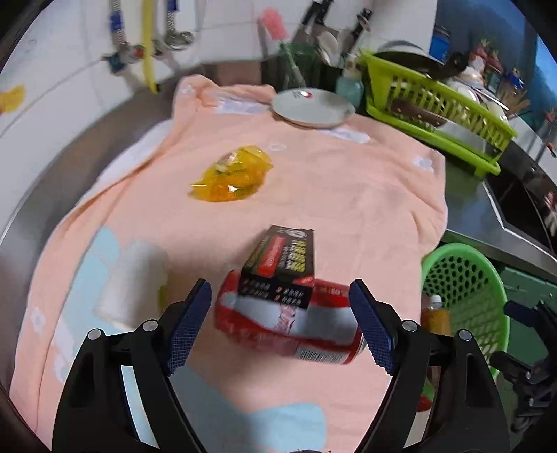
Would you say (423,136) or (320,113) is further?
(320,113)

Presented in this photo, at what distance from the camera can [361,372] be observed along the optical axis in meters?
0.154

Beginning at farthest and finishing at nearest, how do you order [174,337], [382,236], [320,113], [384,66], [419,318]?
[320,113] > [384,66] > [382,236] > [419,318] > [174,337]

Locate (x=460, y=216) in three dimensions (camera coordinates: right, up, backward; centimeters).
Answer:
(32.3, 1.5, -28.6)

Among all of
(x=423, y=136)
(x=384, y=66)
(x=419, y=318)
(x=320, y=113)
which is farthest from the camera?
(x=320, y=113)

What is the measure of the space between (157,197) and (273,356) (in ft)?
0.849

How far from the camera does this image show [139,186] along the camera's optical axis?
29.0 centimetres

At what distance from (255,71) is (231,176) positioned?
36.0 cm

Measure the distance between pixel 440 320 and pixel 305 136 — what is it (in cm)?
42.5

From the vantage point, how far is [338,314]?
0.133m

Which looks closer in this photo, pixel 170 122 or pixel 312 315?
pixel 312 315

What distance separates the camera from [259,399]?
14.1 cm

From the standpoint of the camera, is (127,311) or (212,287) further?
(212,287)

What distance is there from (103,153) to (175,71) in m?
0.273

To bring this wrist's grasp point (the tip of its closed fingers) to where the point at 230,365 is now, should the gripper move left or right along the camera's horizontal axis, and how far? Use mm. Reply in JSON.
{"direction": "left", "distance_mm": 44}

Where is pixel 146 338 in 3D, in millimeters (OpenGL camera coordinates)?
(-50, -42, -61)

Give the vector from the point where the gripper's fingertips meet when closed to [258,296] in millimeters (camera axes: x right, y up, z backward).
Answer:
(-13, -11, -2)

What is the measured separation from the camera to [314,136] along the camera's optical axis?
0.374 meters

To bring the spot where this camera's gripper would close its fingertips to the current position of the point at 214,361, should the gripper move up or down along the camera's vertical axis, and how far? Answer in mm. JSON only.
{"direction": "down", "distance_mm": 89}

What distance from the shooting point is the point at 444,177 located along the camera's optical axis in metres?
0.312

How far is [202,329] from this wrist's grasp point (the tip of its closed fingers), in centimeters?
10.8

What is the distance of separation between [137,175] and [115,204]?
64mm

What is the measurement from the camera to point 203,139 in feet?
1.204

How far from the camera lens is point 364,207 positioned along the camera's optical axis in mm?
271

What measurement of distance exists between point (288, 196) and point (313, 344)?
0.634ft

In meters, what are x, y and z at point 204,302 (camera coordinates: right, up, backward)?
(-0.039, -0.039, -0.100)

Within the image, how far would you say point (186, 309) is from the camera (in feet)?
0.269
